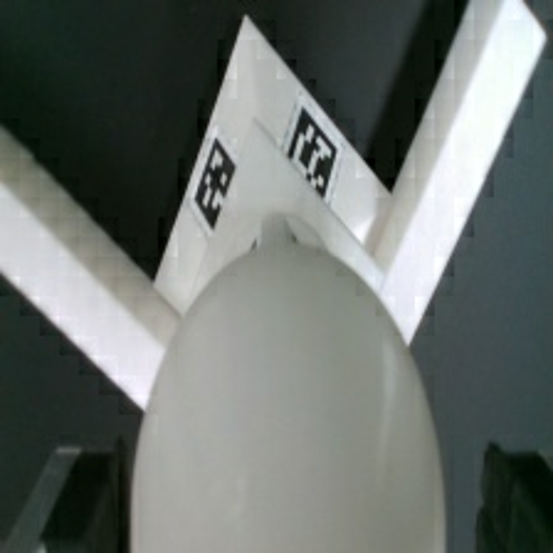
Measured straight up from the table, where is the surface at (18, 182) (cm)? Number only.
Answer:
2.1
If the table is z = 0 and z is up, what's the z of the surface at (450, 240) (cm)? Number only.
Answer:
3.0
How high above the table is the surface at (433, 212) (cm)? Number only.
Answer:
3.0
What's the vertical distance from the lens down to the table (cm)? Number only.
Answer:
19.4
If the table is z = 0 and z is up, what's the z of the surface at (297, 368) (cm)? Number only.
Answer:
13.2
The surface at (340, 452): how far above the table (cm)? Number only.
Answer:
13.7
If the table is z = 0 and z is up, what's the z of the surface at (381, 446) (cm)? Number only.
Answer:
13.5
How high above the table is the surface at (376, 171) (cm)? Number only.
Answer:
0.0
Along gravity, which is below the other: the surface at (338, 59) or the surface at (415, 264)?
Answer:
surface at (338, 59)
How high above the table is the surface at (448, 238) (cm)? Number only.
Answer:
3.0
